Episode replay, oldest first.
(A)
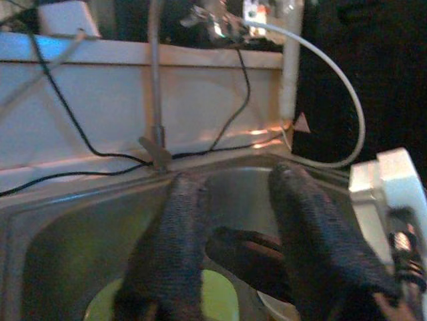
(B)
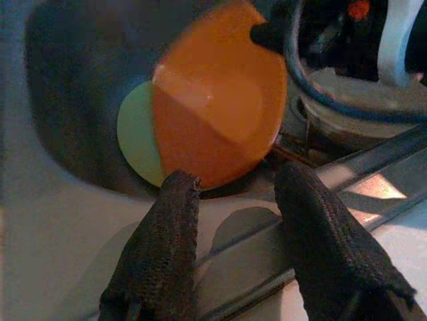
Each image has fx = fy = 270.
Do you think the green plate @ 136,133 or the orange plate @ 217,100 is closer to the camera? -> The orange plate
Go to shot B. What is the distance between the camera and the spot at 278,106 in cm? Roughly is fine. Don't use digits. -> Twenty-eight centimetres
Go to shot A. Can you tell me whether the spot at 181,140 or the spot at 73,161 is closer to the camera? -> The spot at 73,161
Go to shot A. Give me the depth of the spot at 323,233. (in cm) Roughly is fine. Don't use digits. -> Six centimetres
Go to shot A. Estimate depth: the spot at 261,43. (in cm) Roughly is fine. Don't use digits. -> Sixty-three centimetres
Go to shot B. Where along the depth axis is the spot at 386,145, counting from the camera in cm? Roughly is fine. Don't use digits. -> Fourteen centimetres
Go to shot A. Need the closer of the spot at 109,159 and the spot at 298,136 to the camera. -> The spot at 109,159
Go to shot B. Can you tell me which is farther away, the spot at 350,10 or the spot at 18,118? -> The spot at 18,118
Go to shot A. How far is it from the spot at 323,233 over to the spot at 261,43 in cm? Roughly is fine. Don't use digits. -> Sixty-five centimetres
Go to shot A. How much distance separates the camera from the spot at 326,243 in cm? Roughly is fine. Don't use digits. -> Six centimetres
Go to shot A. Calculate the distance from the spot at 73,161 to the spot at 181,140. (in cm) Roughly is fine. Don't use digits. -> Twenty-two centimetres
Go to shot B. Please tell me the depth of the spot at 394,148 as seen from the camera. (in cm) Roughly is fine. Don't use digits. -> Fourteen centimetres
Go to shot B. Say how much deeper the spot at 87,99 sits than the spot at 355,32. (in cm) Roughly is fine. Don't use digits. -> Twenty centimetres
